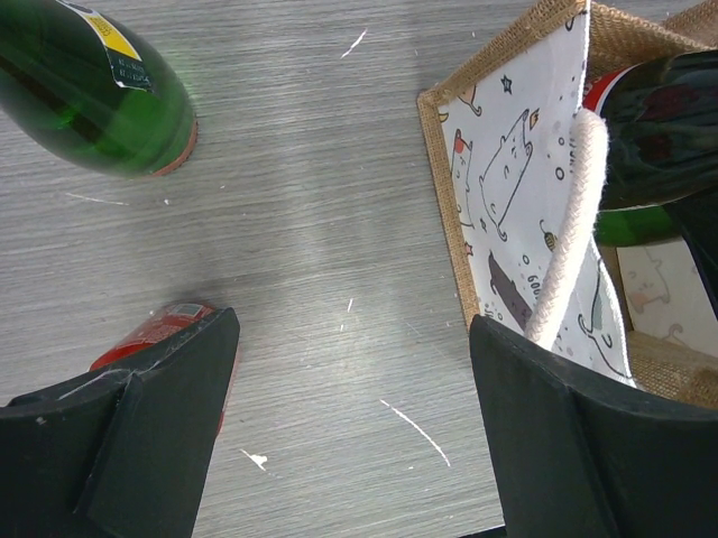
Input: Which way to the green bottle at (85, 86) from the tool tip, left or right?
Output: Left for the green bottle at (85, 86).
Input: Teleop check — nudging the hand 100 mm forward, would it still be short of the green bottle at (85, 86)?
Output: No.
